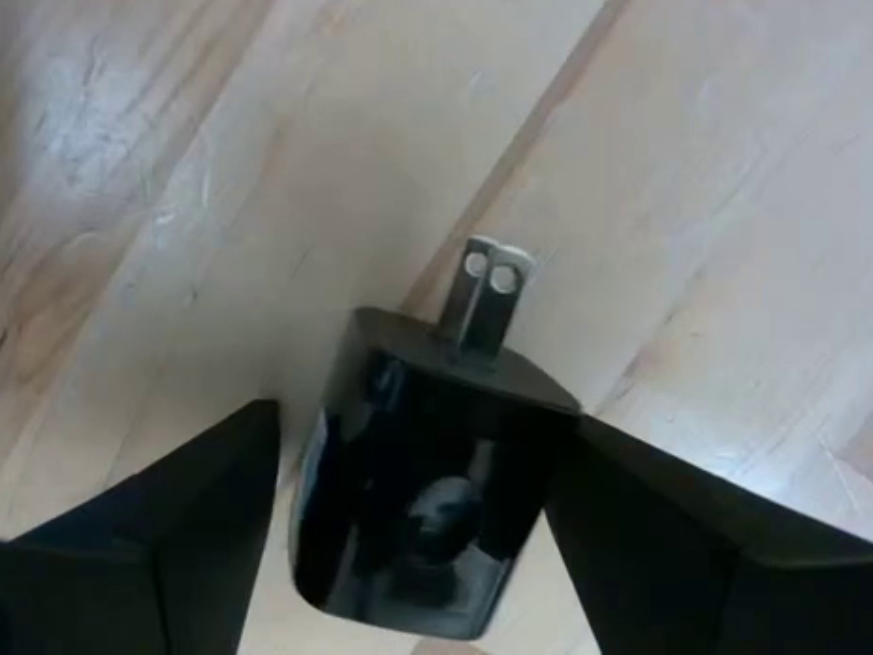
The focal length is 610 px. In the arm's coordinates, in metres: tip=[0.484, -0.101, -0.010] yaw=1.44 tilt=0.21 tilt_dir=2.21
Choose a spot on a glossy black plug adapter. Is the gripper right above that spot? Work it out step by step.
Glossy black plug adapter: pixel (426, 469)
Spot straight below the gripper: (408, 428)
Offset right in the picture ≈ -0.004 m
Offset up in the picture ≈ 0.006 m, ignoring height (the point only appears below the landing spot because of the viewpoint)
Picture right, in the arm's axes = (cos(yaw), sin(yaw)) = (cos(1.44), sin(1.44)) = (0.130, 0.991)
Picture up, in the arm's axes = (-sin(yaw), cos(yaw)) = (-0.991, 0.130)
Move = offset right * picture right + offset up * picture up = -0.004 * (0.130, 0.991) + 0.006 * (-0.991, 0.130) = (-0.006, -0.003) m
New position = tip + move = (0.484, -0.101) + (-0.006, -0.003) = (0.478, -0.104) m
Distance to move = sqrt((-0.006)^2 + (-0.003)^2) = 0.007 m
Lined up (within 0.02 m)? 0.007 < 0.02, so yes
